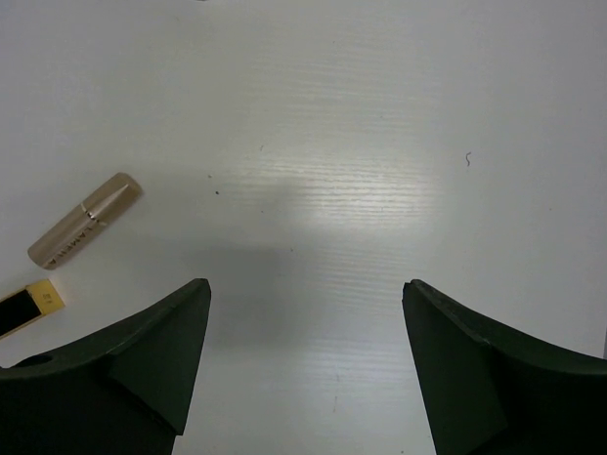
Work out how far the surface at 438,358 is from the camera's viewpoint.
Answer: I'd say 10.8 centimeters.
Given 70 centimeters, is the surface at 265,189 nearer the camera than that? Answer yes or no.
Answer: yes
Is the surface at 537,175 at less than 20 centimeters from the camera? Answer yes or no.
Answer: no
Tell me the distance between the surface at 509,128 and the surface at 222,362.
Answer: They're about 27.4 centimeters apart.
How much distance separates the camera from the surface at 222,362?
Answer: Somewhere near 27.9 centimeters.
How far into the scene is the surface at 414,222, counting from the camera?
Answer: 28.1 centimeters or so.
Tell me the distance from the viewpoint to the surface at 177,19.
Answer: Around 26.2 centimeters.
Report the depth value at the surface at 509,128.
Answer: 28.1 centimeters, roughly.
